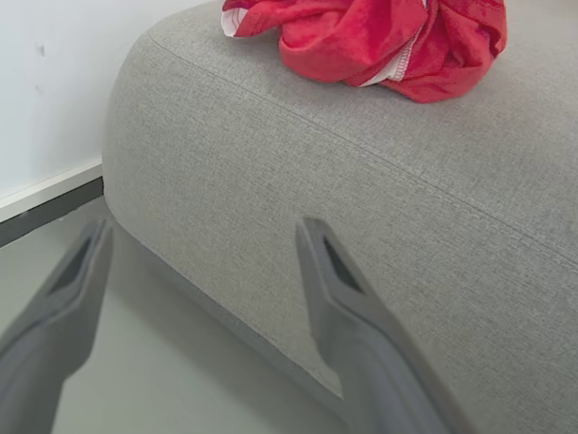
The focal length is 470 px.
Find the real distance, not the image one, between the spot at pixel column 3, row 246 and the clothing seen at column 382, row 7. 0.519 metres
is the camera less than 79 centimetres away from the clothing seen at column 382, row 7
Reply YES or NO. YES
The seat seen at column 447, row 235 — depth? 0.341 metres
